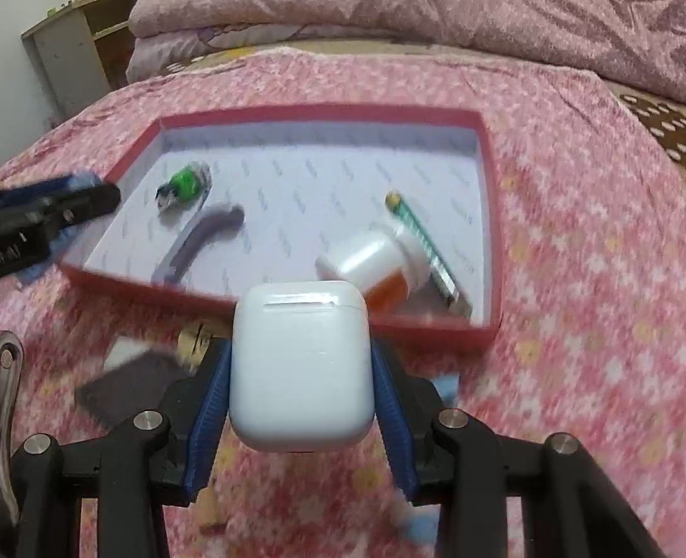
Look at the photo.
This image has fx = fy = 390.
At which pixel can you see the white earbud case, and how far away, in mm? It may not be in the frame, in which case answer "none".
(301, 365), 106 mm
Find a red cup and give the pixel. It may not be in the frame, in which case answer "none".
none
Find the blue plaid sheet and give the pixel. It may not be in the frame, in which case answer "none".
none
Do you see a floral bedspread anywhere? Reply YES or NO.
YES
